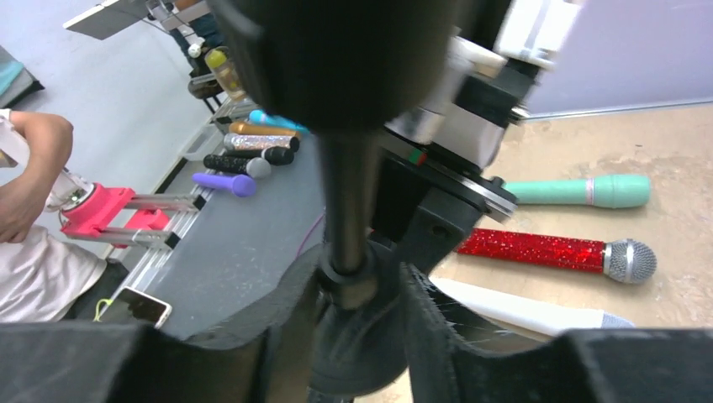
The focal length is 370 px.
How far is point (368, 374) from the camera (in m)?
0.224
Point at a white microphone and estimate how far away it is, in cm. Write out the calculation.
Pixel: (546, 318)
Opposite edges: (527, 329), (533, 300)
Size in the image = √((533 - 527)² + (329 - 300)²) = 30 px
Physical size ≈ 3.4 cm
Depth = focal length × physical size / size in the image = 370 × 3.4 / 30 = 41.9 cm
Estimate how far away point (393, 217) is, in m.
0.172
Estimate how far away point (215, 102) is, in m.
1.895
